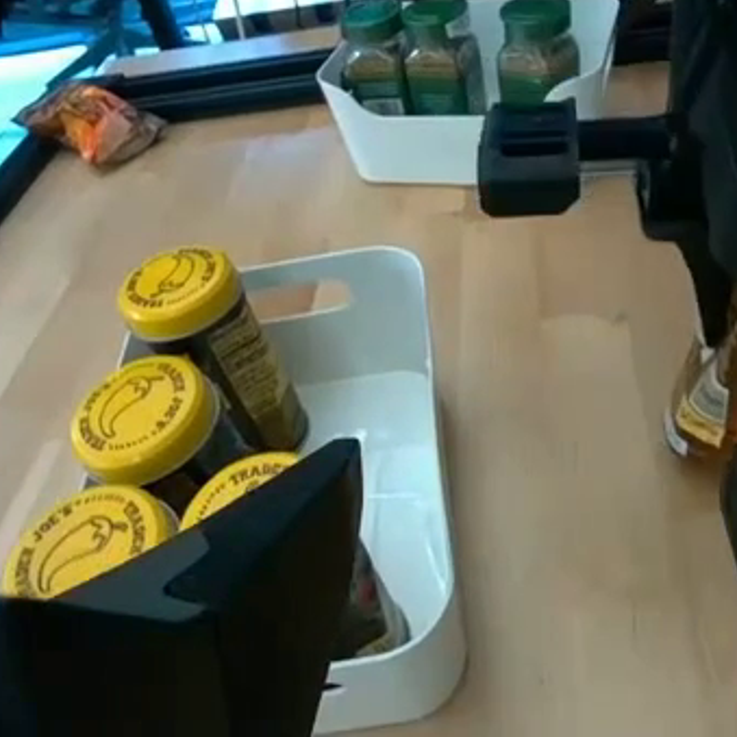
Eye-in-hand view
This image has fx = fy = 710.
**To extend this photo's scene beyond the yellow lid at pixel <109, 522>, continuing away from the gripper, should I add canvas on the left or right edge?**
Left.

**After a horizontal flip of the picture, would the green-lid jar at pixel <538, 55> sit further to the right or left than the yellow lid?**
Left.

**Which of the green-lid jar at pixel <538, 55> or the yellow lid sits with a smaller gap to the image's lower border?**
The yellow lid.

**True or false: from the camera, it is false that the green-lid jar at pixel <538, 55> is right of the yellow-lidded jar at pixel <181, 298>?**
False.

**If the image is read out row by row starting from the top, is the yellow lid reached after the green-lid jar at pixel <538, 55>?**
Yes.

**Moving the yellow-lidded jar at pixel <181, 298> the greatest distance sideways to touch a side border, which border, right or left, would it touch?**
Right.

